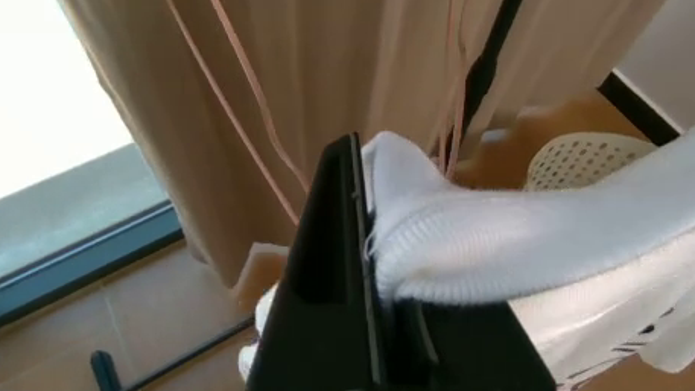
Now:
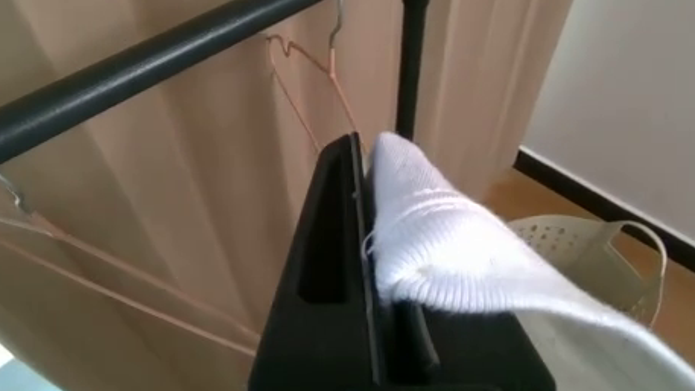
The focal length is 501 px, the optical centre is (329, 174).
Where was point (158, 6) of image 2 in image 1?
out of view
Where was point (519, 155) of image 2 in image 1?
[608, 78]
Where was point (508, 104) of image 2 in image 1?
[620, 12]
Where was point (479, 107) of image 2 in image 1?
[590, 4]
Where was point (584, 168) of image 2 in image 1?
[677, 103]
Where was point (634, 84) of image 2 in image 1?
out of view
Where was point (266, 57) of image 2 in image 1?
out of view
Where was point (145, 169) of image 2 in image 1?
out of view
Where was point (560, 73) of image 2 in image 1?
out of view
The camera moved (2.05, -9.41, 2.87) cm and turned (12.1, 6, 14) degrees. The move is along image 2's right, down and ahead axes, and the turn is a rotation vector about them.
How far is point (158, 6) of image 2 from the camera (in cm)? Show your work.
Same point in image 1: out of view, so can't triangulate
Depth by eye ≈ 50.3 cm
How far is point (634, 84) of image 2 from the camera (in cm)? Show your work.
Same point in image 1: out of view, so can't triangulate
Depth by eye ≈ 133.6 cm
